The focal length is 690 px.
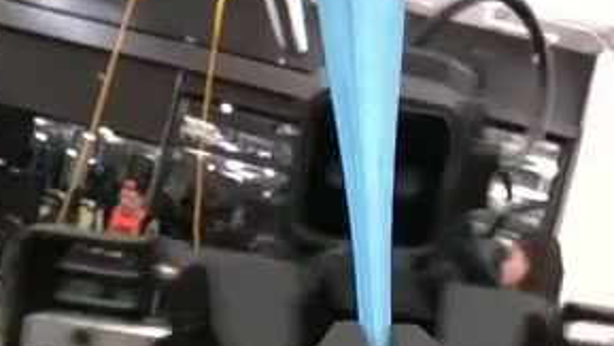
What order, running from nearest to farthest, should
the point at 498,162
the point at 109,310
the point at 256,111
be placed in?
the point at 109,310 → the point at 498,162 → the point at 256,111

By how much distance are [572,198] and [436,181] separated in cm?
501.8

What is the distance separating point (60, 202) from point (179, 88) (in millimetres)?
1233

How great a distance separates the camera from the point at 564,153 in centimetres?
496.8

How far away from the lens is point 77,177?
4.43m

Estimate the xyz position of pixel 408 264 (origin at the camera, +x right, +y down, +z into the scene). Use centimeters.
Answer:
(2.9, 2.6, 19.4)

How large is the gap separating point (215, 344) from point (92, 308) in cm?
4.2

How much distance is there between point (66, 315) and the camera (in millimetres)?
181

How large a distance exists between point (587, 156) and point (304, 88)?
205.5 cm

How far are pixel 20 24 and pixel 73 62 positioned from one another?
448 millimetres

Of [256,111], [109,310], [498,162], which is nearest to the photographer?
[109,310]

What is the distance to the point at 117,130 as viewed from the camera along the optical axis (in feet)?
15.67

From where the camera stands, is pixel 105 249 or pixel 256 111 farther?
pixel 256 111

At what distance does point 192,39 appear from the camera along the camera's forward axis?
192.76 inches

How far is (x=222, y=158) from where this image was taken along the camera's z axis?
4786 millimetres

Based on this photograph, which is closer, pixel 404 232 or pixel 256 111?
pixel 404 232

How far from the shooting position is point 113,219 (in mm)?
4220

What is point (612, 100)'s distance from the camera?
4.80 m

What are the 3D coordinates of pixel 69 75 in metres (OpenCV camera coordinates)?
(-1.649, -0.668, 4.867)

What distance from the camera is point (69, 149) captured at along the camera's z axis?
15.297 feet

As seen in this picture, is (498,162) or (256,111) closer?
(498,162)

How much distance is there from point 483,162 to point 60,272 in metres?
0.12

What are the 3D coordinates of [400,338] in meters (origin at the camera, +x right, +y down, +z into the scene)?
(0.014, 0.024, 0.098)
